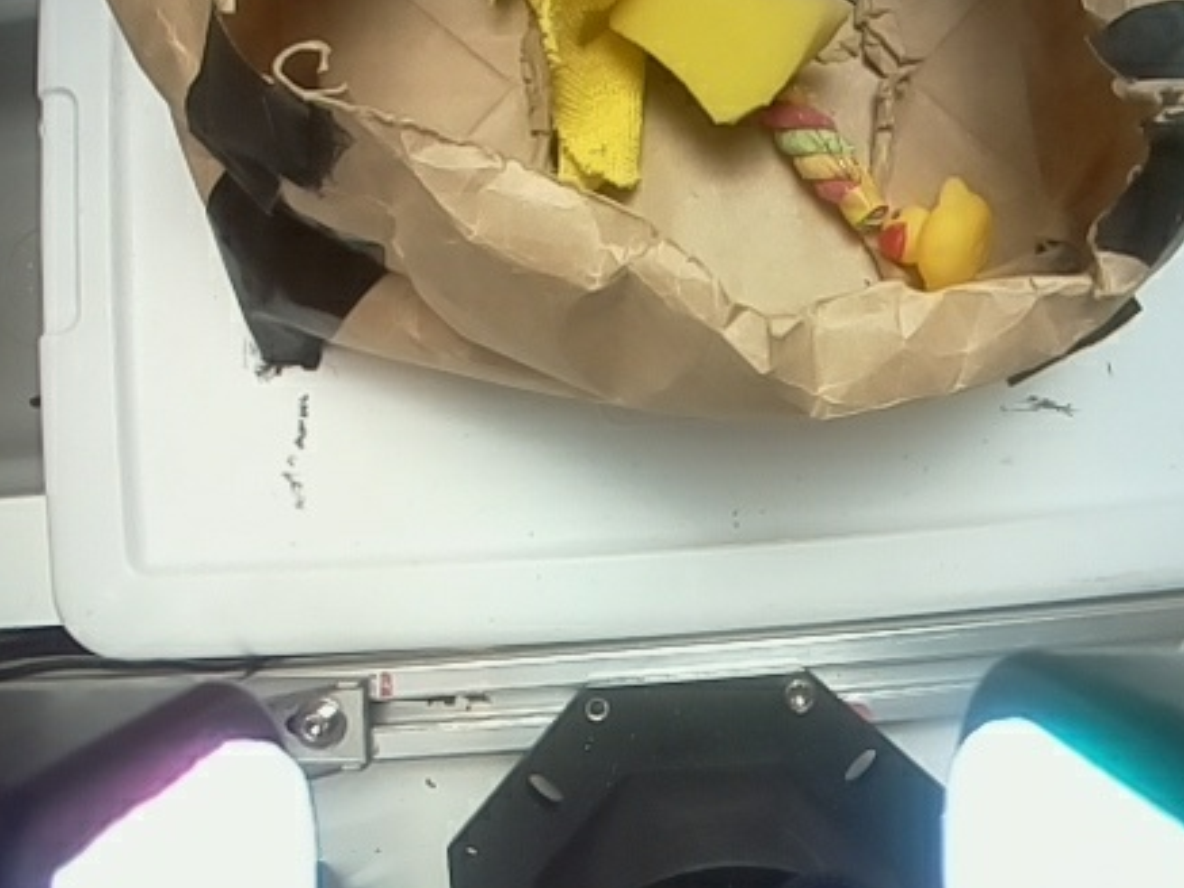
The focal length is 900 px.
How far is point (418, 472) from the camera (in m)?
0.290
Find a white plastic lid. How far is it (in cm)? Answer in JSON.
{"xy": [592, 521], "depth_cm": 28.7}
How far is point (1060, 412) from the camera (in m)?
0.286
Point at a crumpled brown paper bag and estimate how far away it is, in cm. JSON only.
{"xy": [592, 288], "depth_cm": 17.4}
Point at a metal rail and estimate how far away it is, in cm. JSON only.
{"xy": [860, 667], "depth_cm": 28.5}
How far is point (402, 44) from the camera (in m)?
0.282
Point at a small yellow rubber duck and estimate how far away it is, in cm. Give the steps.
Position in the image: (955, 234)
Endpoints: (911, 267), (980, 198)
Apparent span = √((980 − 911)² + (267 − 198)²) = 98 px
Real span ≈ 2.8 cm
Depth = focal length × real span / apparent span = 900 × 2.8 / 98 = 25.7 cm
